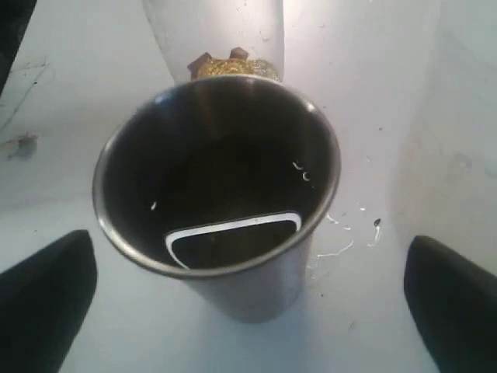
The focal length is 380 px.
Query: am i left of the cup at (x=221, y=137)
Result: No
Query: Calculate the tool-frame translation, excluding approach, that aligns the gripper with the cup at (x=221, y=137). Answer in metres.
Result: left 0.013, up 0.023
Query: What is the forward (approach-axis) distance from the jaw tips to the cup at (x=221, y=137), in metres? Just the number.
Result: 0.080
